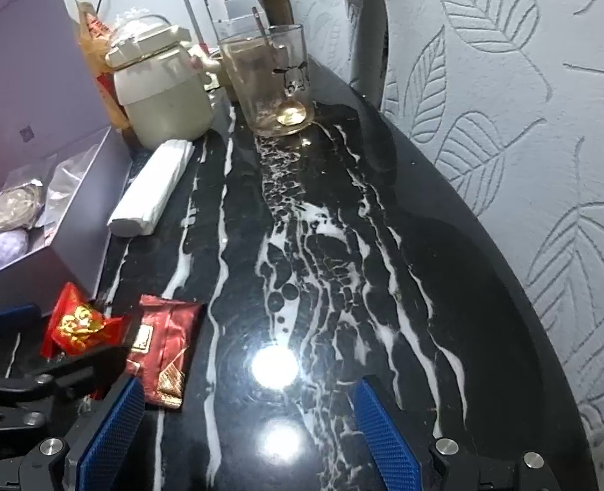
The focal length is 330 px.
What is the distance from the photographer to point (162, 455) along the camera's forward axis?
0.405ft

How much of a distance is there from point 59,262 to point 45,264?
0.037 feet

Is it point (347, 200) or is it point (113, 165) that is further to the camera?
point (113, 165)

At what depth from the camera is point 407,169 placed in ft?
0.856

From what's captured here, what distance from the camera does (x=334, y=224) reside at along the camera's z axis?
0.222m

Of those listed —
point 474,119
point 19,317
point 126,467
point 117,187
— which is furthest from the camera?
point 117,187

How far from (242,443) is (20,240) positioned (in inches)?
12.10

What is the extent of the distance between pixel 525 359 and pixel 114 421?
7.22 inches

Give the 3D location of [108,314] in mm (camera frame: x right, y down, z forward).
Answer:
(-130, 45, 193)

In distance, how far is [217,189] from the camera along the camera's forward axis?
0.907 ft

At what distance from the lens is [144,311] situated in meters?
0.174

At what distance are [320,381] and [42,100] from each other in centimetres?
40.9

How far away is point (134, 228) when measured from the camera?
242 mm

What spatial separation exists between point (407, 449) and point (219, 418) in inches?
3.81

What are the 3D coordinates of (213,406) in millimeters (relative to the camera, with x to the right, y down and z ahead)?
(-41, 77, 142)

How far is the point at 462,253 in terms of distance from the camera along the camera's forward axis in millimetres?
191

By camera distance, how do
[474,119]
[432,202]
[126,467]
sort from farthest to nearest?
[474,119], [432,202], [126,467]

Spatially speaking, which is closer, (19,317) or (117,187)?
(19,317)

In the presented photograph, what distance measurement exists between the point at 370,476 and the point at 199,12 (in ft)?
3.561

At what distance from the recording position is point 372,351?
154 millimetres

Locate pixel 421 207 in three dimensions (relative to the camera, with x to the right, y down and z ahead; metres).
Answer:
(0.086, -0.029, 0.226)

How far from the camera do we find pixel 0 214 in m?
0.246

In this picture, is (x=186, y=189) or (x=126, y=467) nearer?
(x=126, y=467)
